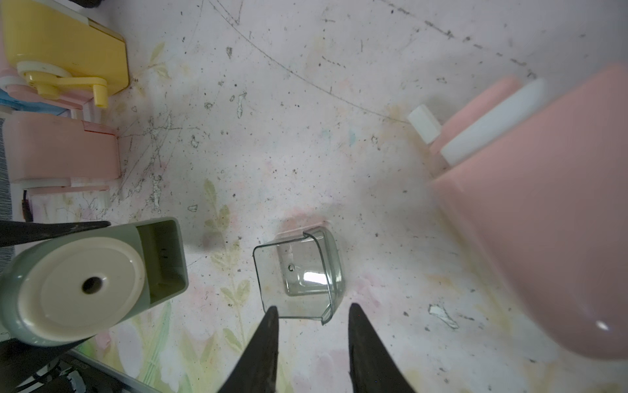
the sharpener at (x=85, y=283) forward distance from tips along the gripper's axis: 24 millimetres
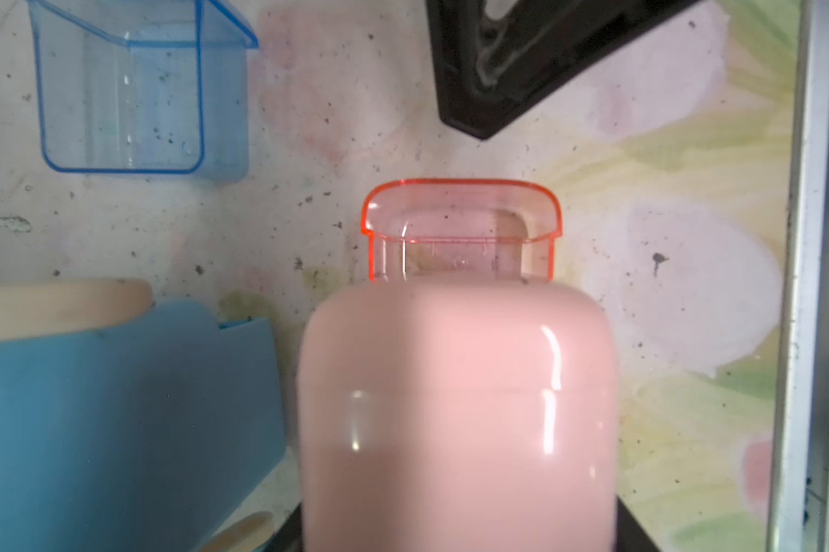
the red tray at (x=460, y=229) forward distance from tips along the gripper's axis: 62 millimetres
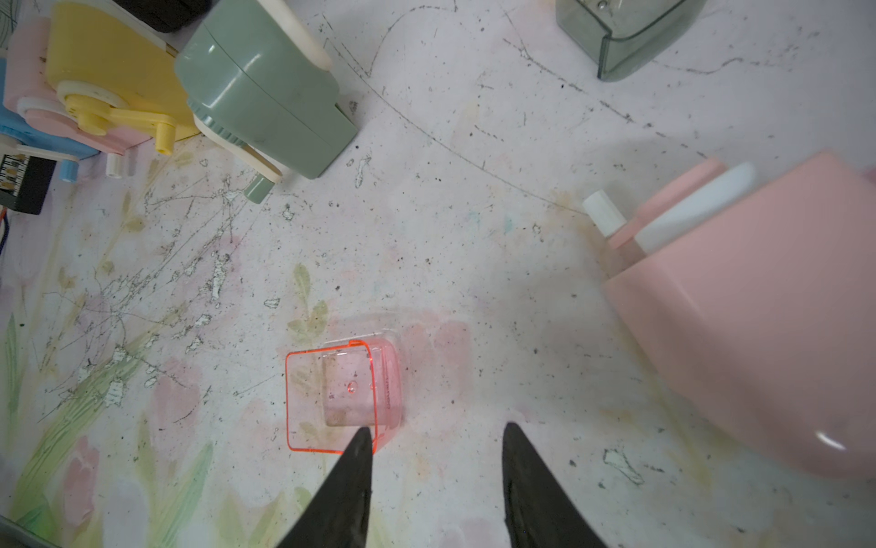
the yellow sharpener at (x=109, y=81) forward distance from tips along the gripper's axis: 184 millimetres
